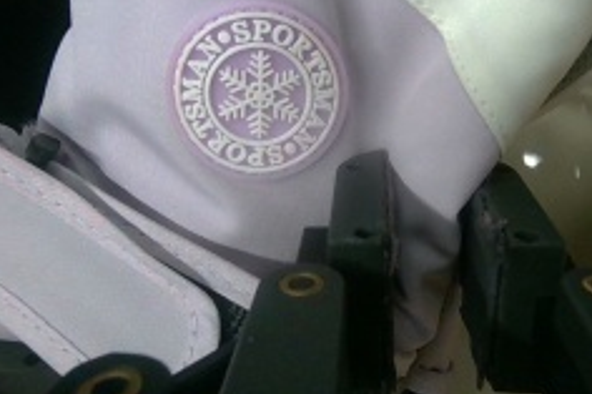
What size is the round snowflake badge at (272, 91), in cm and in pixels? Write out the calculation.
Real size ≈ 2.6 cm
Edge pixels: (174, 91), (339, 91)
Apparent size = 339 - 174 = 165 px
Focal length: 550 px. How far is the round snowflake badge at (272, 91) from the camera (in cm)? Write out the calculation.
Depth = focal length · real size / apparent size = 550 · 2.6 / 165 = 8.7 cm
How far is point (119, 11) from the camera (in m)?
0.088
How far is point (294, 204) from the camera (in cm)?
9.3
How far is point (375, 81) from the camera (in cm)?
9.0
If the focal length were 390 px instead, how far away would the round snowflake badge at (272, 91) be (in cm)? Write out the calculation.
Depth = focal length · real size / apparent size = 390 · 2.6 / 165 = 6.1 cm
